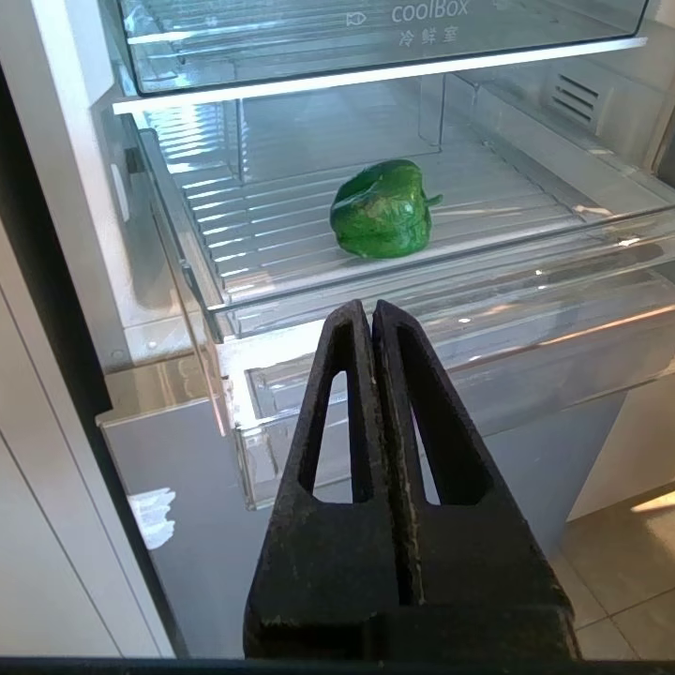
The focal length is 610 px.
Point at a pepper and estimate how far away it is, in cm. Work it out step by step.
Location: (381, 210)
Endpoints: (334, 233), (427, 195)
Size in pixels = sqrt((427 - 334)^2 + (233 - 195)^2) = 100 px
True size: about 8.6 cm
Depth = focal length * true size / size in pixels = 610 * 8.6 / 100 = 52.5 cm
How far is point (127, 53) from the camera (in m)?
0.399
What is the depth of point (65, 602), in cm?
71.5
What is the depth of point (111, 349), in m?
0.511
